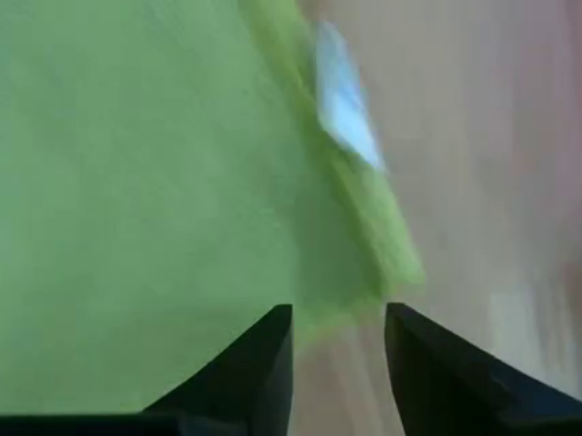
Horizontal and vertical move so the jaws point at the lime green towel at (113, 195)? Reply in plain English.
Move 0.057 m left and 0.028 m up to align with the lime green towel.
What forward distance along the tool axis separates the fingertips from the lime green towel? Reply in plain English.
0.015 m from the fingertips.
